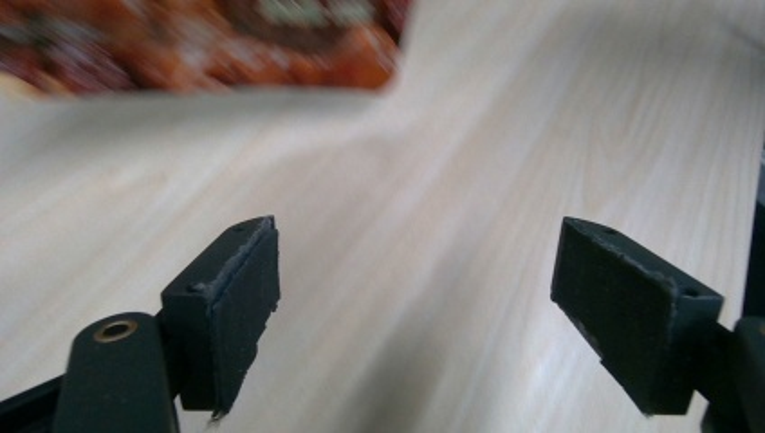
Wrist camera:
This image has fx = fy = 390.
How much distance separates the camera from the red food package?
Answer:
Its depth is about 14.3 cm.
